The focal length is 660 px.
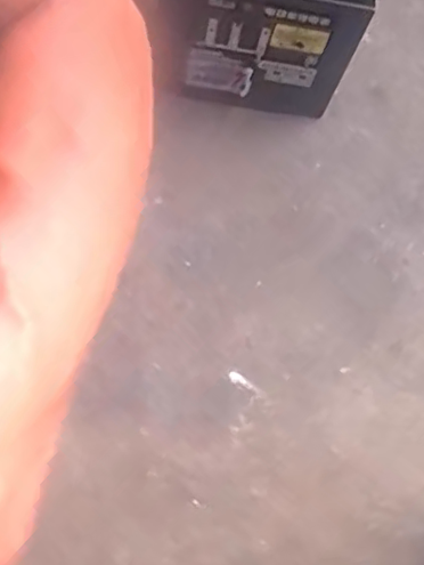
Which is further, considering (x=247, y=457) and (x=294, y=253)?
(x=294, y=253)

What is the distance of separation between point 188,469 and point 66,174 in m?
0.37

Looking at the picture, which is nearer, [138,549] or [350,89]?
[138,549]

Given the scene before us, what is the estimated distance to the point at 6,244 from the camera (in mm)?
203

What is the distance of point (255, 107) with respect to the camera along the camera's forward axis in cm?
68.9

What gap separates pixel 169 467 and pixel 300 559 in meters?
0.12

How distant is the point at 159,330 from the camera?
0.56 meters

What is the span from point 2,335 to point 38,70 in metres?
0.10

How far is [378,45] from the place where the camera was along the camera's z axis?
2.495ft

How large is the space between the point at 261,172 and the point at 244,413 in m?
0.24

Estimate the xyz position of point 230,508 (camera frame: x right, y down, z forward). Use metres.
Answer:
(0.014, 0.177, 0.535)

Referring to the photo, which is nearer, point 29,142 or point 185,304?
point 29,142

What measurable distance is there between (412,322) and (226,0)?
333 mm

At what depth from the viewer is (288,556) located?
0.53m

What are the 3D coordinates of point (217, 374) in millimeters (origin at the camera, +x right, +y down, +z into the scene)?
(4, 76, 556)

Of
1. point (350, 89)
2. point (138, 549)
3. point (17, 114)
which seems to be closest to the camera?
point (17, 114)

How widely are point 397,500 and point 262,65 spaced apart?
406mm

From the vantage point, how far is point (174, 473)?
53.4 cm

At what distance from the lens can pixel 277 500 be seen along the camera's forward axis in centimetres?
54.1

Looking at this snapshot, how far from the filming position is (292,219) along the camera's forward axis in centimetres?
63.3

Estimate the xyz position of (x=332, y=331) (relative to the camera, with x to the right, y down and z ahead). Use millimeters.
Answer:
(106, 43, 597)

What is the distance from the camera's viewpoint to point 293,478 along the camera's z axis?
1.793ft

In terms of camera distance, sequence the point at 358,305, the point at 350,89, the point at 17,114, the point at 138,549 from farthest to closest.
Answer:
the point at 350,89, the point at 358,305, the point at 138,549, the point at 17,114
